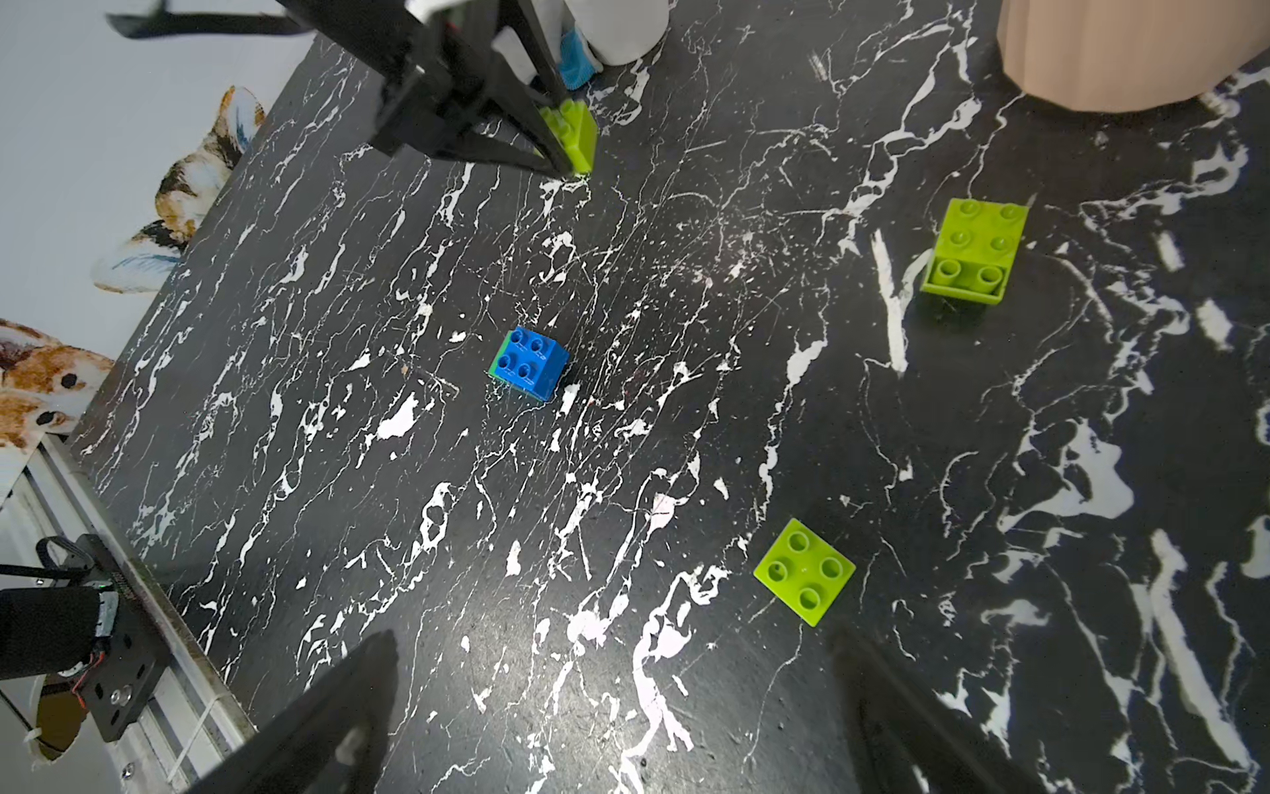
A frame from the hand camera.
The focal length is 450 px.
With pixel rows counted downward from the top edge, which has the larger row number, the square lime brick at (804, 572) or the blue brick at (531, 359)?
the square lime brick
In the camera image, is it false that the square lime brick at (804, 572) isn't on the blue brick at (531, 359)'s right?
yes
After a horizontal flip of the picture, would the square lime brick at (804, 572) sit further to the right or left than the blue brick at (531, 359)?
left
